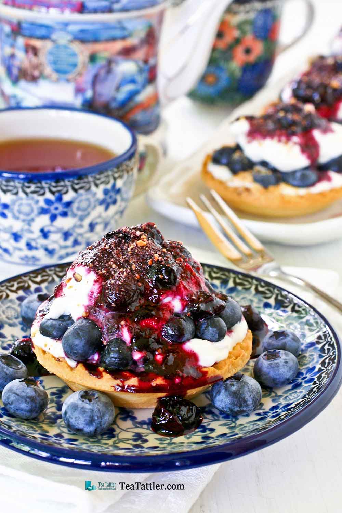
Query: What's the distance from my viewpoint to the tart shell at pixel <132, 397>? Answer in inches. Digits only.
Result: 14.6
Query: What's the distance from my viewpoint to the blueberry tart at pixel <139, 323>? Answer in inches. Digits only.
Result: 14.8
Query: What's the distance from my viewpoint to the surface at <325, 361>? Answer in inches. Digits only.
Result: 15.3
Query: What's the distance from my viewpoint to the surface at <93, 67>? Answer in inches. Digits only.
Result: 22.1
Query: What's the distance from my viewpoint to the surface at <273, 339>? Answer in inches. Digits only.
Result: 15.9
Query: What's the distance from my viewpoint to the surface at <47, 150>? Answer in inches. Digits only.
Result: 20.9
